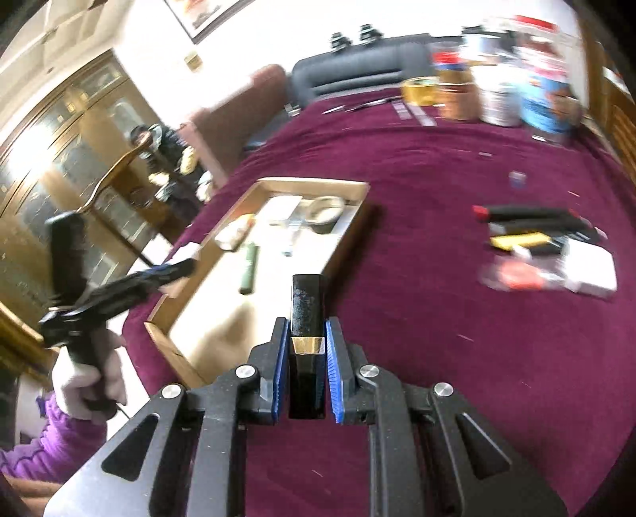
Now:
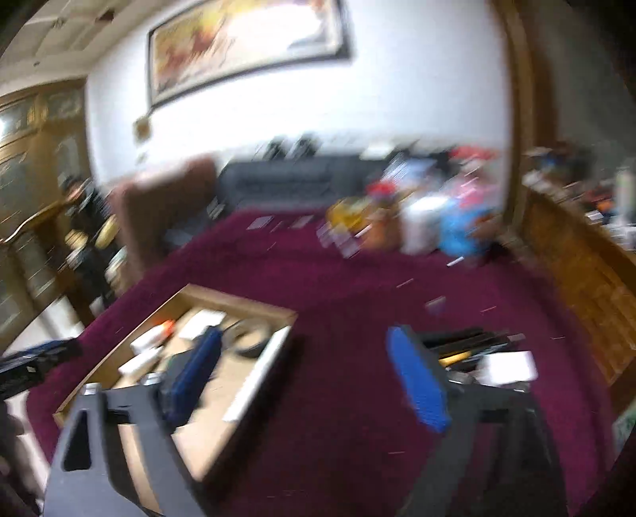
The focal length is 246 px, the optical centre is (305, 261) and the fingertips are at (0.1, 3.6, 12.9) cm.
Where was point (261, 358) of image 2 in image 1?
[336, 230]
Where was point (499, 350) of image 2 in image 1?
[583, 239]
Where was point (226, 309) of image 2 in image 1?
[302, 191]
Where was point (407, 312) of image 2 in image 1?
[485, 182]
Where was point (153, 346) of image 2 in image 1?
[237, 239]
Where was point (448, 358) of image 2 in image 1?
[528, 237]
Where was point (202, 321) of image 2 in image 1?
[279, 206]
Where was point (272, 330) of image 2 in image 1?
[346, 203]
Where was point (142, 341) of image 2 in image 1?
[227, 237]
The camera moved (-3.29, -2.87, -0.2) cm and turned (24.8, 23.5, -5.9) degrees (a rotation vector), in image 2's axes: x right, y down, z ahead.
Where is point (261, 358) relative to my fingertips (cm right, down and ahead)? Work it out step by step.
In image 1: (336, 230)
Lens distortion: small
Corrected for the turn = (336, 230) rotated by (-24.8, -23.5, 5.9) degrees = (228, 339)
Disparity in x = 228 - 261 = -33 px
Pixels from centre = 228 - 305 = -77 px
Depth = (focal length * move right - pixels from centre * move ahead) / disparity = (246 * (-3.29) - (-77) * (-0.2)) / (-33) = (-809.34 - 15.4) / (-33) = -824.74 / (-33) = 25.0 cm
Right of the camera ~ -4.7 cm
Down from the camera ~ 10.7 cm
Offset = (right, down, depth) - fingertips = (-4.7, 10.7, 25.0) - (0.1, 3.6, 12.9) = (-4.8, 7.1, 12.1) cm
Is that point where the fingertips would close? no
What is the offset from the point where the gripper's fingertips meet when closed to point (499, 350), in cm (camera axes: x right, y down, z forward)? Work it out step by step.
In image 1: (583, 239)
Lens distortion: too large to triangulate
Depth ~ 21.9 cm
Right of the camera ~ 24.2 cm
Down from the camera ~ 11.1 cm
Offset = (right, down, depth) - fingertips = (24.2, 11.1, 21.9) - (0.1, 3.6, 12.9) = (24.1, 7.5, 9.0) cm
Is that point where the fingertips would close? no
